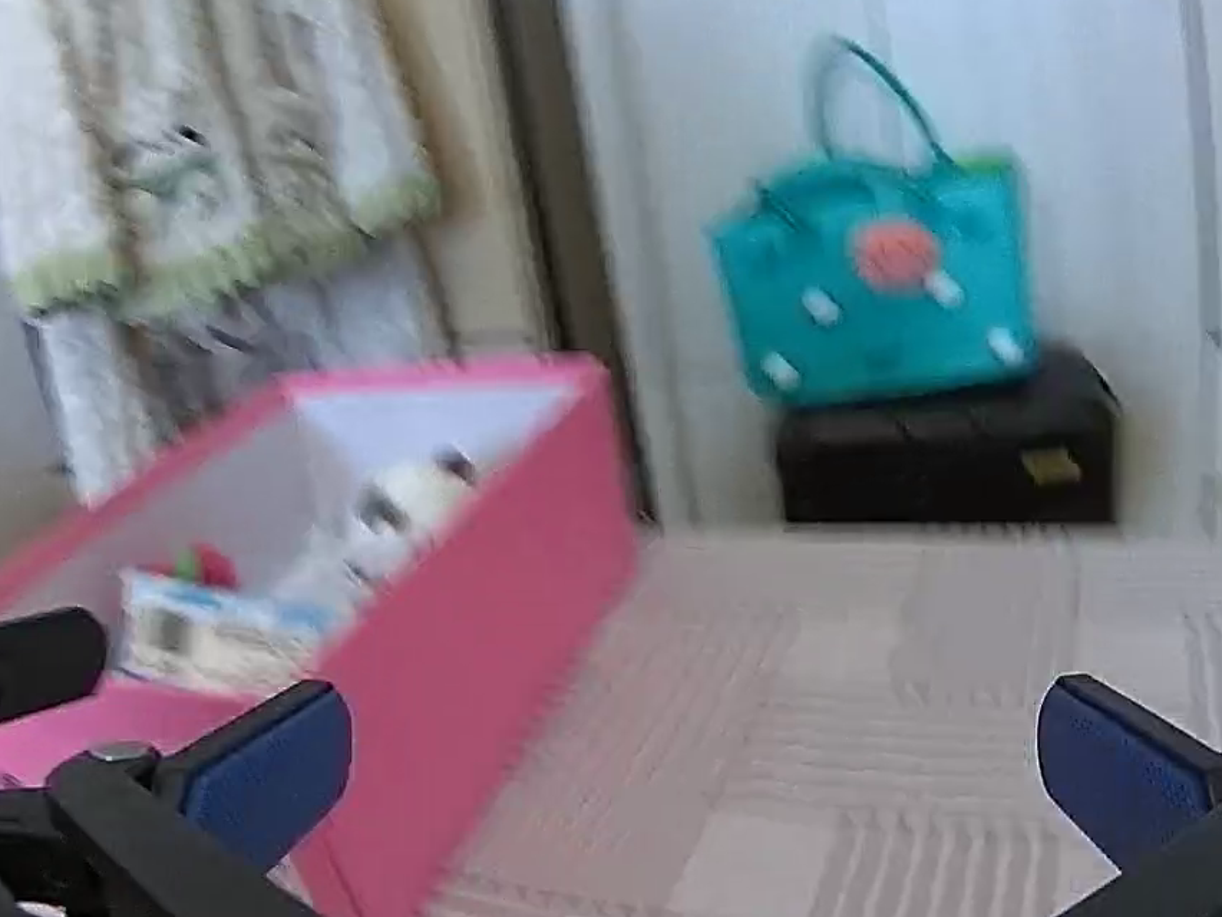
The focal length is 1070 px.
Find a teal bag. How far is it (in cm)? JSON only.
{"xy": [874, 279], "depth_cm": 97.1}
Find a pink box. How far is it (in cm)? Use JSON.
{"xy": [468, 647], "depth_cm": 36.8}
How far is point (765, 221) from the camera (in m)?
0.977
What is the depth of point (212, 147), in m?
1.019
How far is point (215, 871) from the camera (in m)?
0.073
